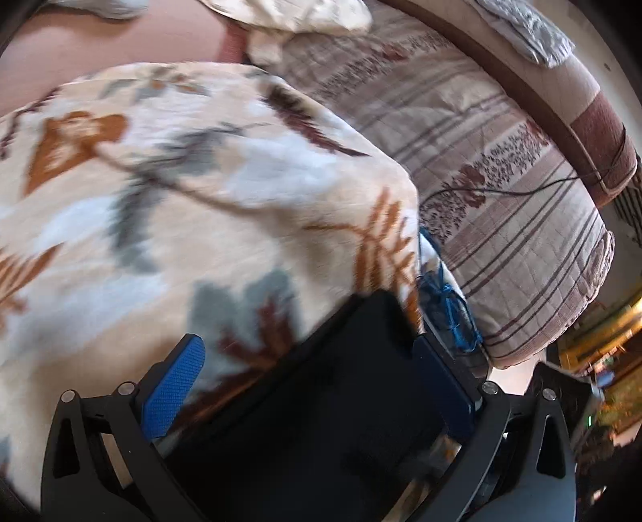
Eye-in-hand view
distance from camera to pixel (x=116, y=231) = 0.133 m
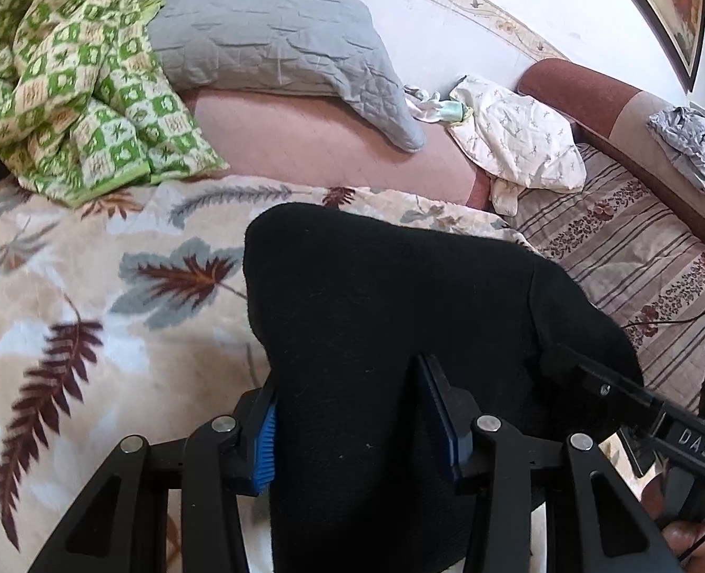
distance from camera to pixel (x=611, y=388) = 0.110 m
